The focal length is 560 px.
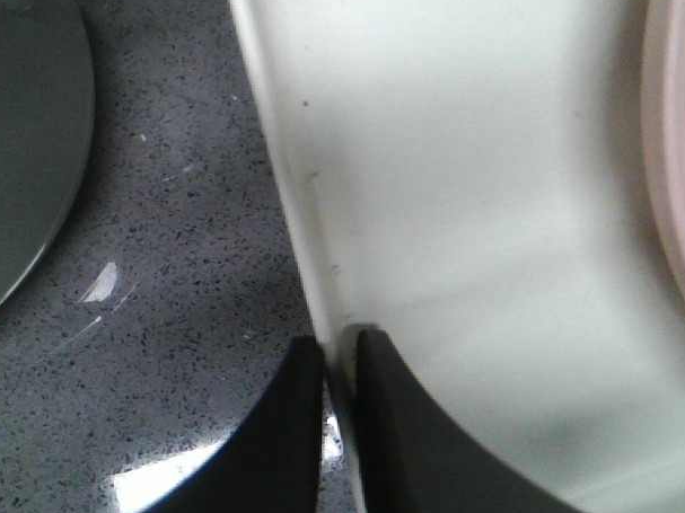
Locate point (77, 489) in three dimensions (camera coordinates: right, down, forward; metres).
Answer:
(-0.120, 0.106, 0.259)

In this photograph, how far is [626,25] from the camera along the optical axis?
15.1 centimetres

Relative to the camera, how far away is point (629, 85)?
0.154 m

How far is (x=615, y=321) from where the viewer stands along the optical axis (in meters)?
0.156

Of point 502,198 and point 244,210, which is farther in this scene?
point 244,210

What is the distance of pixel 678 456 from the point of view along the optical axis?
0.513 ft

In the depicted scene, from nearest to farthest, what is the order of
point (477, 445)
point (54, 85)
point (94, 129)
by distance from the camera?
point (477, 445)
point (54, 85)
point (94, 129)

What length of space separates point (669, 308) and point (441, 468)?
11.7 centimetres

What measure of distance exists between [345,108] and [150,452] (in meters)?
0.199

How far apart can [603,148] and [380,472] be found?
0.377 ft

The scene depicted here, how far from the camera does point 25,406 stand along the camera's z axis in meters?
0.260

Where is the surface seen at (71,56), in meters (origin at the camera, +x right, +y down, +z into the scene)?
(-0.119, -0.088, 0.243)

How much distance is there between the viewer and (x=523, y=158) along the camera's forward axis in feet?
0.489

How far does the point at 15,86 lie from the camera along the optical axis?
243mm

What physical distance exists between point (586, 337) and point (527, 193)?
0.139 ft

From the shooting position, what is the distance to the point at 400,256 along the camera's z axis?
0.145 m

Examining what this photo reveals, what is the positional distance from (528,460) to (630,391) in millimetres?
34

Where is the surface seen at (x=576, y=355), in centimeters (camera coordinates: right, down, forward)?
(6.3, 2.7, 15.4)

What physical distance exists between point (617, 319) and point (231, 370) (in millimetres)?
173

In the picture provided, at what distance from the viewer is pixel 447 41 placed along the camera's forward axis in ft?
0.462

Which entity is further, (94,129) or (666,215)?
(94,129)

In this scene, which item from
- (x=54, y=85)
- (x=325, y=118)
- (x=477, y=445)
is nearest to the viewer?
(x=477, y=445)
